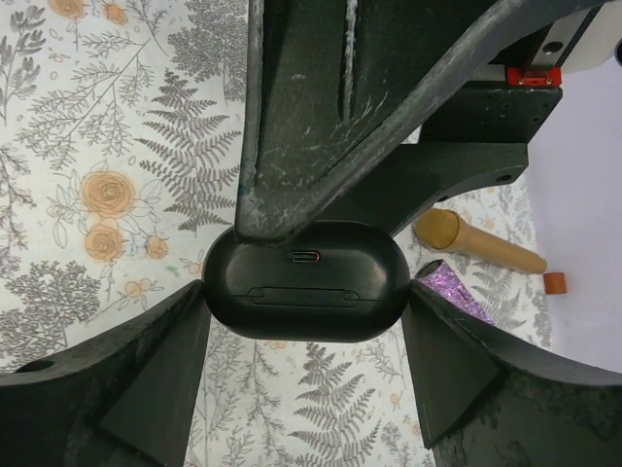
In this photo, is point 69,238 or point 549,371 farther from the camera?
point 69,238

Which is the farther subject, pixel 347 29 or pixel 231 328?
pixel 231 328

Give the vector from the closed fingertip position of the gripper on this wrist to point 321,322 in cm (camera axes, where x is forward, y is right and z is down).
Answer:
(-2.2, 0.5, 0.7)

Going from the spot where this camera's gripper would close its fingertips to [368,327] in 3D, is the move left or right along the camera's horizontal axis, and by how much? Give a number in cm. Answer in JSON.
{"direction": "right", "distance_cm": 2.0}

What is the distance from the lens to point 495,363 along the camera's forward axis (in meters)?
0.076

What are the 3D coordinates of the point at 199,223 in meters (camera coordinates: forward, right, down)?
(0.368, -0.098, -0.009)

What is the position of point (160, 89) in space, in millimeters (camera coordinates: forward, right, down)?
(383, -138, -131)

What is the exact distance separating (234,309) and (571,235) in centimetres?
62.9

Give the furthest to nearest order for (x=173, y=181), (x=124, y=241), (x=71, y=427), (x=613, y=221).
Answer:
(x=613, y=221), (x=173, y=181), (x=124, y=241), (x=71, y=427)

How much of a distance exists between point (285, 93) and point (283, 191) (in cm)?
2.4

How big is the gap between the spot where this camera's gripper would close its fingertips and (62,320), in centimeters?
23.2

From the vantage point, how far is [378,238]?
132 millimetres

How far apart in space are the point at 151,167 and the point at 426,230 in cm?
30.1

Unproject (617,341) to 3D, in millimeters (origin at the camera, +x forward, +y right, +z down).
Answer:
(544, 399, 140)

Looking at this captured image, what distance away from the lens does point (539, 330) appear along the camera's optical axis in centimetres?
58.2

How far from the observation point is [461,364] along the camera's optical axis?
0.297ft

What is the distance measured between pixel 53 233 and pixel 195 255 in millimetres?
107

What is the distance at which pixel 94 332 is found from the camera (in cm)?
30.5

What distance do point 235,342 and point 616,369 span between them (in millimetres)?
503

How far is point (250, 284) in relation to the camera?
0.126 m

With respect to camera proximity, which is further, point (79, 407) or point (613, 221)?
point (613, 221)

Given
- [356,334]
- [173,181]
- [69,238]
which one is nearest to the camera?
[356,334]

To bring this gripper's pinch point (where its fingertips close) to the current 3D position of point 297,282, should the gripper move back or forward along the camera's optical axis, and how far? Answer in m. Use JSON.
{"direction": "back", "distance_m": 0.023}

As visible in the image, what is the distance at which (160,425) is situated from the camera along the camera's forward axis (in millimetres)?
98

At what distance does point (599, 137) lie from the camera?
23.38 inches

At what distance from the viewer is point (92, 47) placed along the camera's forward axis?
361 mm

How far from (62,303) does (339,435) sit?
10.23 inches
